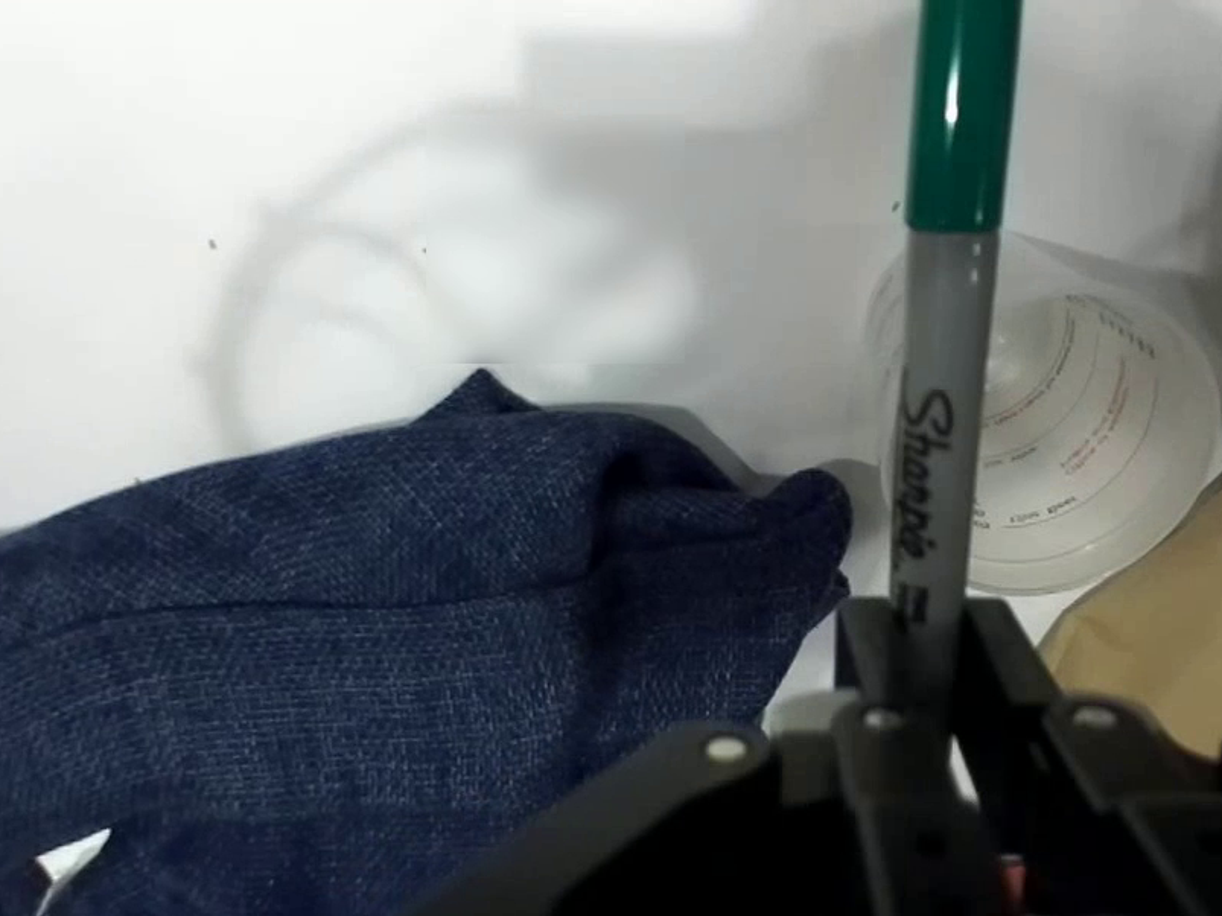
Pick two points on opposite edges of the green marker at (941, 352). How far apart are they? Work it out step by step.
True span ≈ 1.0 cm
Edges: (906, 349), (985, 357)
Span in the image = √((985 − 906)² + (357 − 349)²) = 79 px
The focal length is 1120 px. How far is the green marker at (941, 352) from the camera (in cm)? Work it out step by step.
Distance from the camera = focal length × true span / span in the image = 1120 × 1.0 / 79 = 14.2 cm
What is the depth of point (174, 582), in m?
0.39
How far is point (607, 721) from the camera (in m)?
0.41
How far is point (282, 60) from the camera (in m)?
0.34
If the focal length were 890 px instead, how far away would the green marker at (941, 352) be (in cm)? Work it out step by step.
Distance from the camera = focal length × true span / span in the image = 890 × 1.0 / 79 = 11.3 cm
